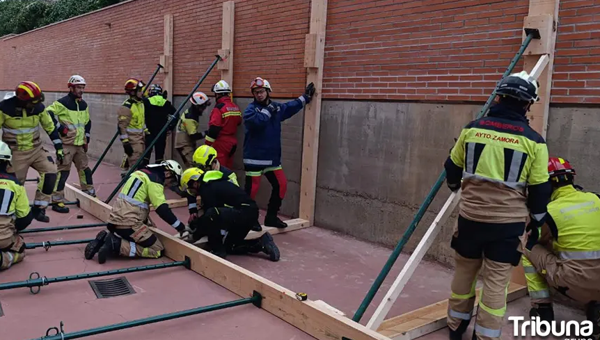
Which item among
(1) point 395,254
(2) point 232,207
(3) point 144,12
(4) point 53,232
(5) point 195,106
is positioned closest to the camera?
(1) point 395,254

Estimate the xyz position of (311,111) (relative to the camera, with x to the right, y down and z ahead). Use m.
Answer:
(0.17, -0.87, 7.37)

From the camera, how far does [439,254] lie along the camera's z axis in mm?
5932

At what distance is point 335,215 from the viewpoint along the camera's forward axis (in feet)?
23.9

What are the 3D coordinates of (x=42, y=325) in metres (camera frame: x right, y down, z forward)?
(-2.10, 1.26, 4.02)

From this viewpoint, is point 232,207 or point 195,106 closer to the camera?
point 232,207

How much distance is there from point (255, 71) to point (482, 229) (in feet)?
18.6

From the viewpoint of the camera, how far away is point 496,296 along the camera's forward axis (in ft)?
11.9

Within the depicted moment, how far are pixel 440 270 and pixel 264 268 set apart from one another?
6.64 feet

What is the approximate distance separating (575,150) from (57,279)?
4959mm

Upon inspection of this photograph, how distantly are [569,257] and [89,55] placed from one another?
1378 centimetres

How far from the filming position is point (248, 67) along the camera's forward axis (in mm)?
8635

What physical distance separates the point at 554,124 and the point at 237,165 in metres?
5.56

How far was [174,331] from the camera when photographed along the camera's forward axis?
4.03 meters

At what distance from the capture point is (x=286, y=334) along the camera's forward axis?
406 cm

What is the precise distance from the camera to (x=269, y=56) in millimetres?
8205

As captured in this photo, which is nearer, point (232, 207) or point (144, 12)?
point (232, 207)

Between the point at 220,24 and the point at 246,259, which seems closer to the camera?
the point at 246,259

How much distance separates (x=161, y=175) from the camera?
591 cm

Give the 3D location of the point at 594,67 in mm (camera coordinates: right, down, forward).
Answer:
(2671, -937, 4579)

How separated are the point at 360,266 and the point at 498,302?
2343mm

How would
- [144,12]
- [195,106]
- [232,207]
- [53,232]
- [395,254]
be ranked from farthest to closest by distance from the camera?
[144,12]
[195,106]
[53,232]
[232,207]
[395,254]

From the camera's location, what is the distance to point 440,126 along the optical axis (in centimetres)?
584
